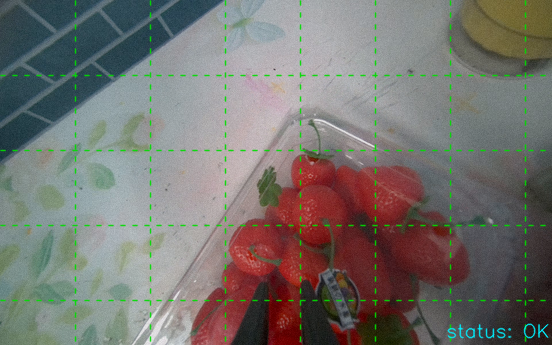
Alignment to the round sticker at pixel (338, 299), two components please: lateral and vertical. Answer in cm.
right: 2.8 cm, down: 0.1 cm
